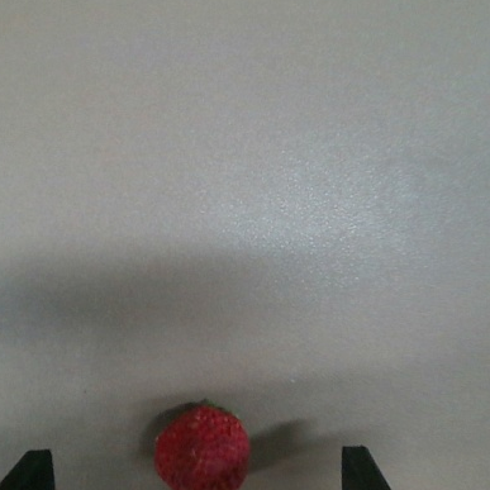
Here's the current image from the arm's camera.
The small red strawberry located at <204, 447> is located 6 millimeters from the end effector's fingertips.
